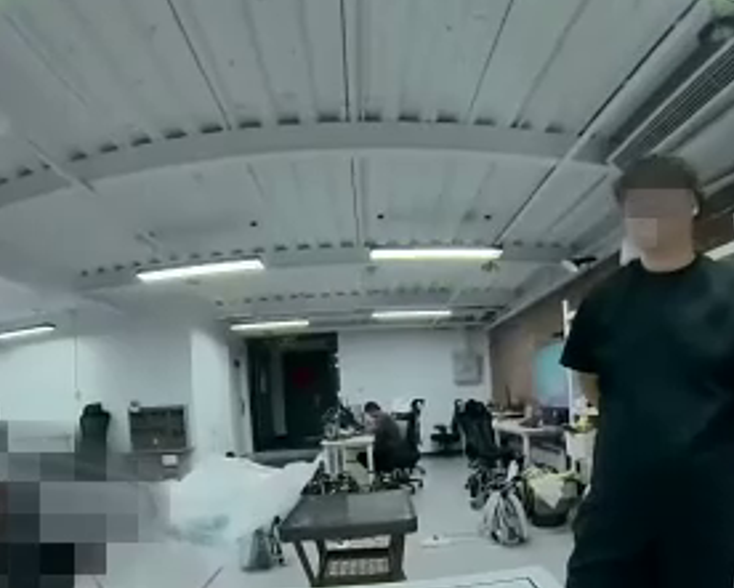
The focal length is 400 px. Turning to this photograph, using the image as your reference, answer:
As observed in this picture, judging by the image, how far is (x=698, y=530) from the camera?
63.3 centimetres

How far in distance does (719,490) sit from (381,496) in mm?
1703

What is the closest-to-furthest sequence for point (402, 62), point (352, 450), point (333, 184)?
point (402, 62) < point (333, 184) < point (352, 450)

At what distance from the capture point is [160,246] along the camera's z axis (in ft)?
13.663

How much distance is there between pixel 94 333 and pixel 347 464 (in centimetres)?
384.2

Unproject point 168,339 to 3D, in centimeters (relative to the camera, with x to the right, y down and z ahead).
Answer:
(-257.7, 48.3, 511.7)

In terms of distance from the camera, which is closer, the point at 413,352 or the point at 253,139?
the point at 253,139

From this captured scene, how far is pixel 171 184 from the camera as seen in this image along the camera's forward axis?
10.342 ft

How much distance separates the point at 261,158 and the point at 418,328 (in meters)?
3.497

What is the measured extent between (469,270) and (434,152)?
2.556 metres

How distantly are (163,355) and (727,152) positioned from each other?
19.463ft

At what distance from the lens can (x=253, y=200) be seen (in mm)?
3543

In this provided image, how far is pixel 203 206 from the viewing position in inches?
139.58

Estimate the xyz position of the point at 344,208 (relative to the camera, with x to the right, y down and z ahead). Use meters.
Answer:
(-0.207, -0.770, 3.788)

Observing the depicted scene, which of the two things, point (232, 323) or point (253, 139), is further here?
point (232, 323)

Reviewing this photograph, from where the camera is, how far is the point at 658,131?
203.4 cm

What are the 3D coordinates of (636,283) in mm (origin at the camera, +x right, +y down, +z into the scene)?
(683, -63, 915)

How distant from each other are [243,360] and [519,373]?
3.696 meters

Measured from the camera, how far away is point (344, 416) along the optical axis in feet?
14.816

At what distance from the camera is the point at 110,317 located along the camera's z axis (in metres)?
5.182

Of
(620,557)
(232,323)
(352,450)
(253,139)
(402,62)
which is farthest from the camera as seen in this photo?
(232,323)

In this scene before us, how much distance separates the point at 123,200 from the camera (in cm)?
325.6

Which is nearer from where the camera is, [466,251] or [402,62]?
[402,62]
